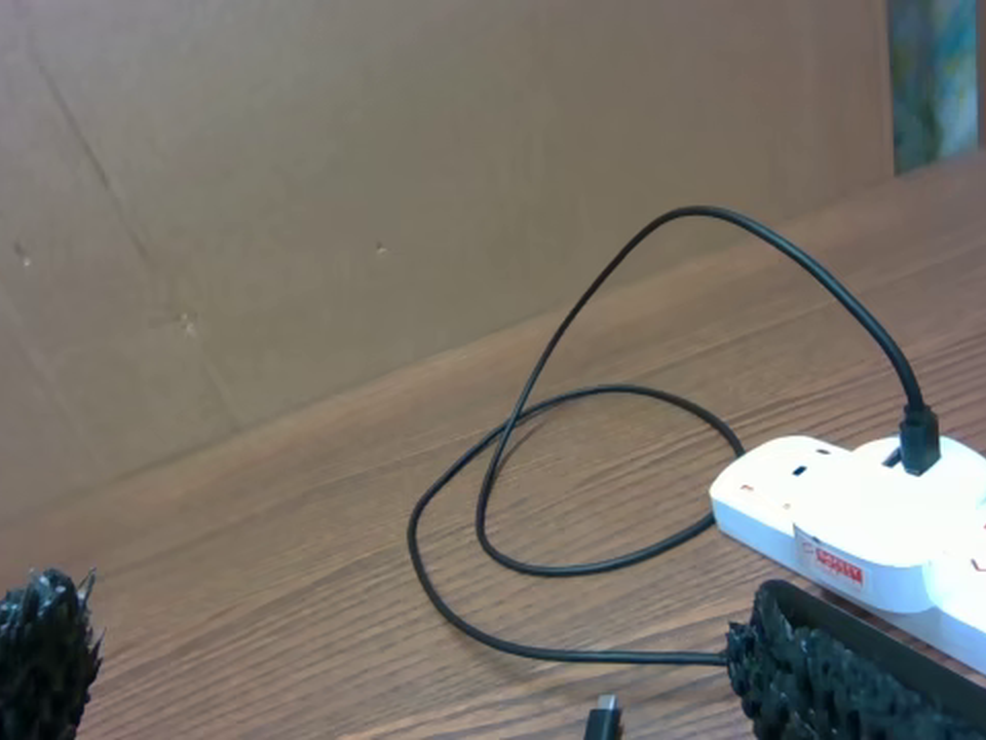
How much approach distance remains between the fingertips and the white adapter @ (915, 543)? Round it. Estimated 12 centimetres.
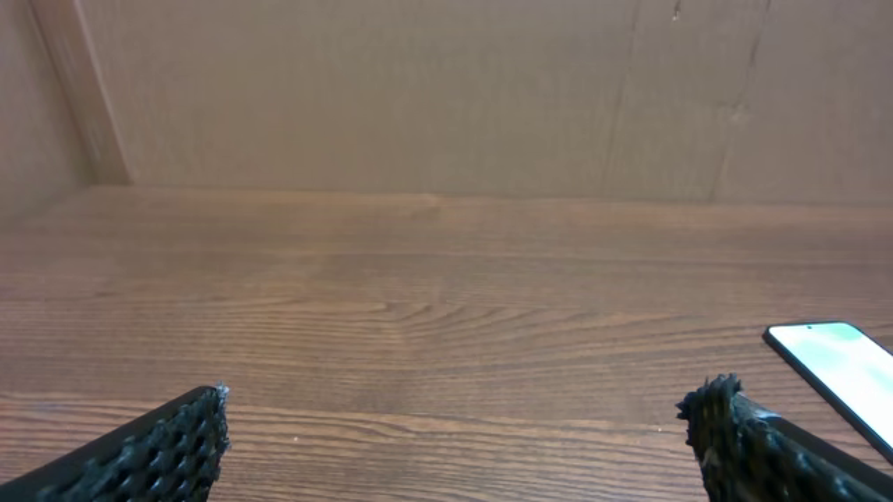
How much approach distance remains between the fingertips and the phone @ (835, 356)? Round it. Estimated 20 centimetres.
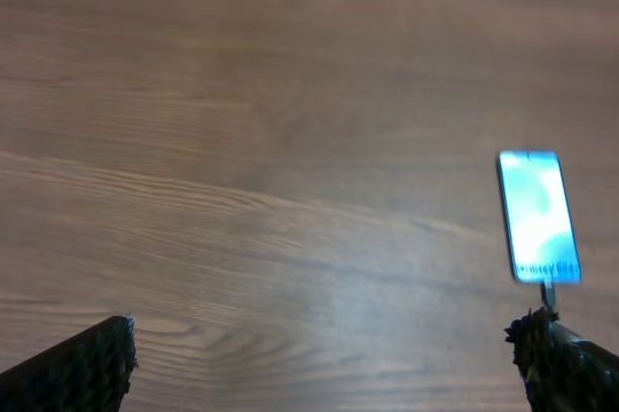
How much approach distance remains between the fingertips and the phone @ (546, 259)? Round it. Estimated 28 centimetres.
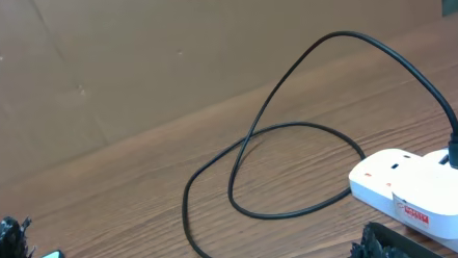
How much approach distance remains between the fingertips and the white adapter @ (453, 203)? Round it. Estimated 11 centimetres.
